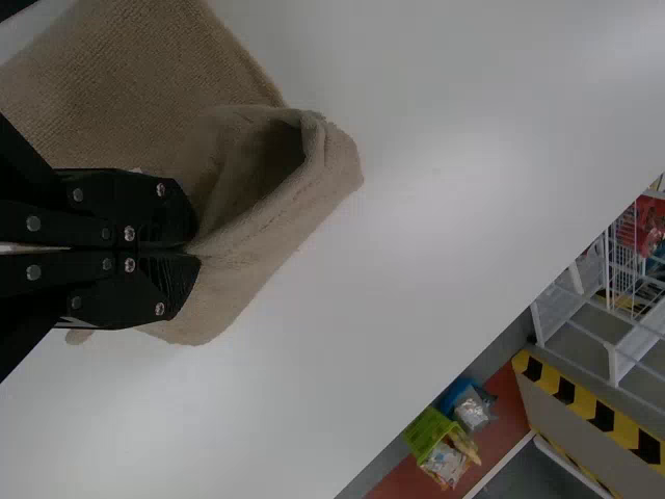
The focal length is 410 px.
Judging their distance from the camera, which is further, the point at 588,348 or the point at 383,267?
the point at 588,348

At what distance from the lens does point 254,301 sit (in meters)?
0.394

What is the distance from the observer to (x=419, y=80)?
397 millimetres

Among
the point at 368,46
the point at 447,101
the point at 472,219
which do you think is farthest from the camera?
the point at 472,219

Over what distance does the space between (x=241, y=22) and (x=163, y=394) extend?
0.329 m

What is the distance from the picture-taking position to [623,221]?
1544 mm

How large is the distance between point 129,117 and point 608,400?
229.9cm

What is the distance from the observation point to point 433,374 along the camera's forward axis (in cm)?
57.3

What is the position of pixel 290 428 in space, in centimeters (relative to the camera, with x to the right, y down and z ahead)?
(-5.4, 21.2, 47.5)

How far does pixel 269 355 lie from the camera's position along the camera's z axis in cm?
42.5

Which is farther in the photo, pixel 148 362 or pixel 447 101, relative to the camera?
pixel 447 101

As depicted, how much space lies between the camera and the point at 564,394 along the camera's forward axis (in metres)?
2.044

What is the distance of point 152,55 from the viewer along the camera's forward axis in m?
0.276

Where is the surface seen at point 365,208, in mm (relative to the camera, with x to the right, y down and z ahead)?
(29, -40, 419)

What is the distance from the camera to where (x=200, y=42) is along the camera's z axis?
0.288 m

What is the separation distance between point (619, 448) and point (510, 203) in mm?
1982

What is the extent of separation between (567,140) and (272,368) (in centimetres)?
47.4

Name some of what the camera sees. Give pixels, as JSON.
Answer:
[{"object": "towel", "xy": [261, 208]}]
